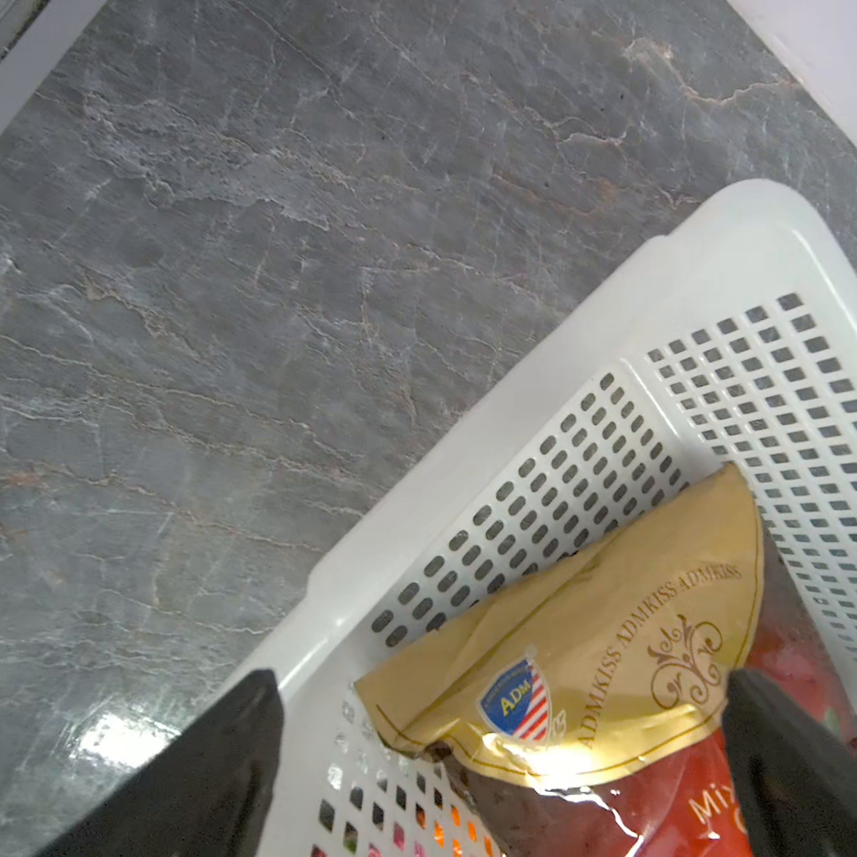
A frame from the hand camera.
From the camera, how far is the white basket at (726, 355) in cm?
19.8
In end-effector terms, how much left/right and up/down until the tool tip points at the white basket at (726, 355) in cm?
right: 9.5; up: 2.2
